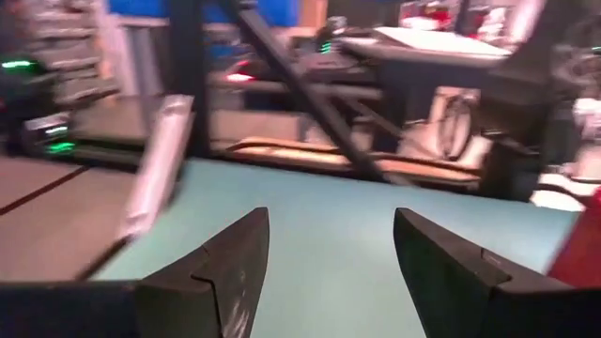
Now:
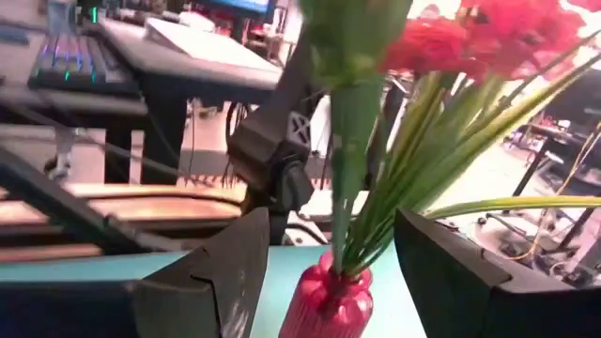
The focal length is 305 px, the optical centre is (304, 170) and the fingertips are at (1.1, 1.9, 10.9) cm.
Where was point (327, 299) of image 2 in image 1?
out of view
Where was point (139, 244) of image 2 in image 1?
[383, 178]
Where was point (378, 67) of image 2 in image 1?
out of view
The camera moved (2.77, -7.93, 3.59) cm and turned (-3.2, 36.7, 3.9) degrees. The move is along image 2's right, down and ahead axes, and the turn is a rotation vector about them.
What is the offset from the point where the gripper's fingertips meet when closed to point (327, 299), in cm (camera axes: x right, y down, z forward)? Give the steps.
Same point in image 1: out of view, so can't triangulate
Depth ≈ 18.0 cm
Right of the camera = (x − centre x) × depth / focal length = (327 − 304) × 18.0 / 305 = 1.4 cm
Down from the camera = (y − centre y) × depth / focal length = (299 − 170) × 18.0 / 305 = 7.6 cm
From the fingertips = (right, down, depth) − fingertips = (1.4, 7.6, 18.0) − (1.1, 1.9, 10.9) = (0.3, 5.7, 7.1) cm
Between the fingers? no
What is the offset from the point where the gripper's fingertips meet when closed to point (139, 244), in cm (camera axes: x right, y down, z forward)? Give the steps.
Same point in image 1: (383, 178)
Lens distortion: small
Without the rotation = (383, 178) rotated by (3.2, -36.7, -3.9) degrees = (180, 162)
Parallax in y = 162 − 244 = -82 px
Pixels from centre = 162 − 170 = -8 px
Depth = (focal length × move down − pixels from centre × move ahead) / parallax = (305 × (-7.93) − (-8) × 3.59) / (-82) = (-2418.65 − (-28.72)) / (-82) = -2389.93 / (-82) = 29.1 cm
Right of the camera ≈ -16.0 cm
Down from the camera ≈ 7.1 cm
From the fingertips = (right, down, depth) − fingertips = (-16.0, 7.1, 29.1) − (1.1, 1.9, 10.9) = (-17.1, 5.2, 18.2) cm
Between the fingers? no
